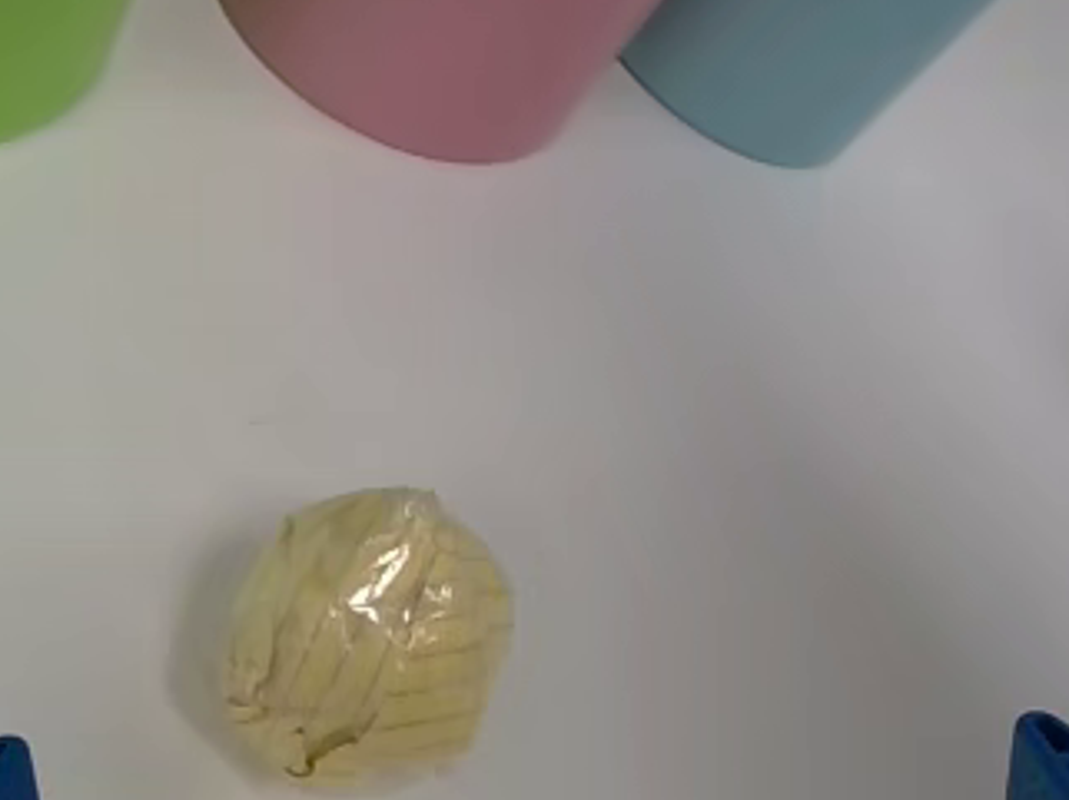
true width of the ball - 2.5 inches
